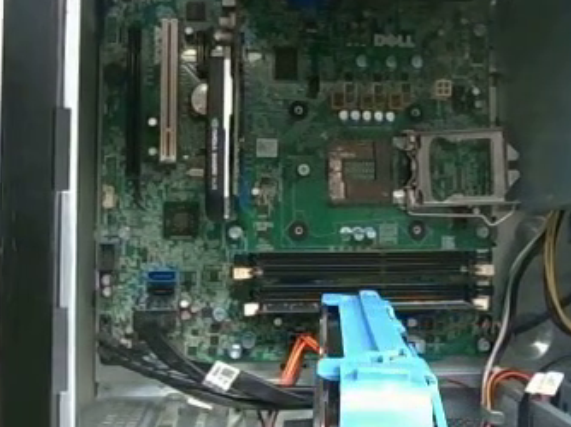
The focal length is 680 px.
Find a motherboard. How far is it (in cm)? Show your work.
Position in the image: (301, 147)
Endpoints: (100, 162), (507, 168)
Span in pixels = √((507 - 100)² + (168 - 162)²) = 407 px
Real span ≈ 24.6 cm
Distance from the camera = focal length · real span / span in pixels = 680 · 24.6 / 407 = 41.1 cm
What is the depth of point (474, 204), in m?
0.415
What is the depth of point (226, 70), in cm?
34.9
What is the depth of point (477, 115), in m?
0.436
